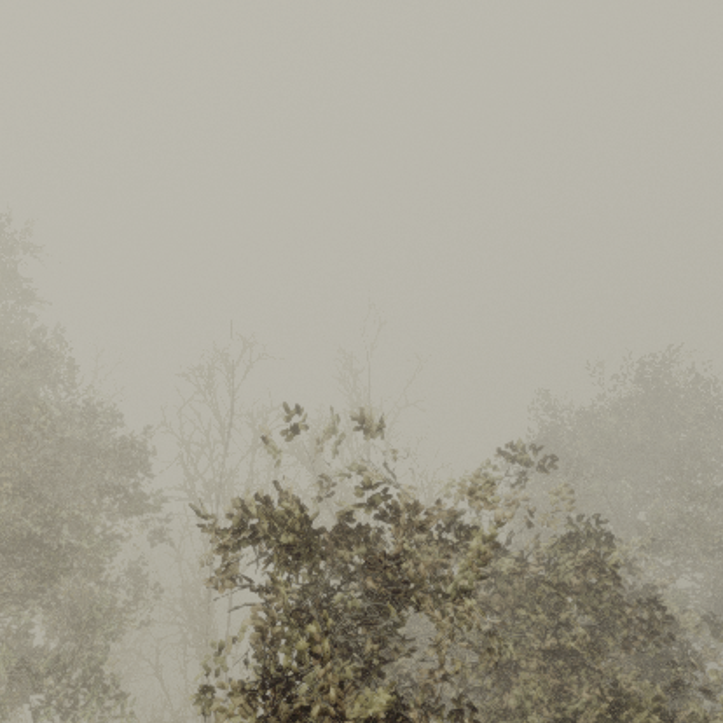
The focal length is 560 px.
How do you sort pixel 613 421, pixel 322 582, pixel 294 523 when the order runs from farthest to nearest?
pixel 613 421
pixel 322 582
pixel 294 523

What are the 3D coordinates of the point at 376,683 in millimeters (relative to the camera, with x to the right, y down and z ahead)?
(151, 3380, 5434)

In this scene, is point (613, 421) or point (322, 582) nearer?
point (322, 582)

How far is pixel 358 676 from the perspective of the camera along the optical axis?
5219 mm

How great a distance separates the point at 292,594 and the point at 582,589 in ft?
14.4

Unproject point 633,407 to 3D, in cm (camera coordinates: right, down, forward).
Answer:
(950, 183, 2013)

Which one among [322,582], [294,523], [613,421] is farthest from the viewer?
[613,421]

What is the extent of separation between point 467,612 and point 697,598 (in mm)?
21358

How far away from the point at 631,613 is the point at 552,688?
5.07ft

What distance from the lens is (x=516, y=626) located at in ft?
26.4

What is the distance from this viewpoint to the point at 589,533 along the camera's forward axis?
8.27 meters

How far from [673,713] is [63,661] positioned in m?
10.0

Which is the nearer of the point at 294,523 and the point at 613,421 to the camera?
the point at 294,523

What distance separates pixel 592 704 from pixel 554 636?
3.25 ft

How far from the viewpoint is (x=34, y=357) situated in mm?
13429

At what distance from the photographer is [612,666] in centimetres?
821

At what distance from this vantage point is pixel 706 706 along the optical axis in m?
20.2

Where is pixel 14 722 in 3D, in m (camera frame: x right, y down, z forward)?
(-9.62, 10.03, 13.82)

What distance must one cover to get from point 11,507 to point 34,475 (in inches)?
64.8

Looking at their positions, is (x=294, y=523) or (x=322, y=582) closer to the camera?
(x=294, y=523)

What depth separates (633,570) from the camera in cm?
1239

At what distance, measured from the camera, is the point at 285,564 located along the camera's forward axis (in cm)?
444

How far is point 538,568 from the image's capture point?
7886 millimetres
